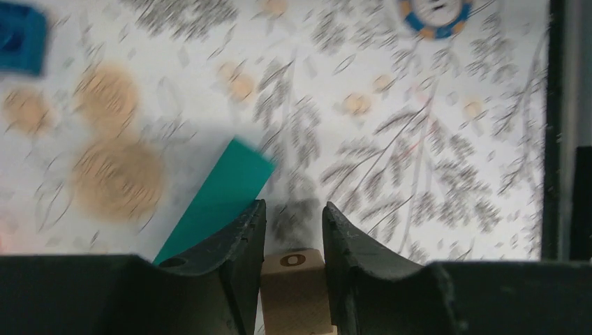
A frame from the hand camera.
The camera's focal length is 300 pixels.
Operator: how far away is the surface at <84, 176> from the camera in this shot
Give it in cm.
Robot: It's 15.0 cm away.
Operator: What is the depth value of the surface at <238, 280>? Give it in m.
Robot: That's 0.083 m.
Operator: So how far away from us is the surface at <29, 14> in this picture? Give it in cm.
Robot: I'd estimate 13.8 cm.
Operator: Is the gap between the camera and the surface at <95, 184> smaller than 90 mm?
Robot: No.
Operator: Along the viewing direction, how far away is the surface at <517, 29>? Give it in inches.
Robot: Somewhere near 6.7 in.
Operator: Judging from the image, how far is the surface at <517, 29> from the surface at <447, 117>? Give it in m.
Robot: Estimated: 0.067 m.
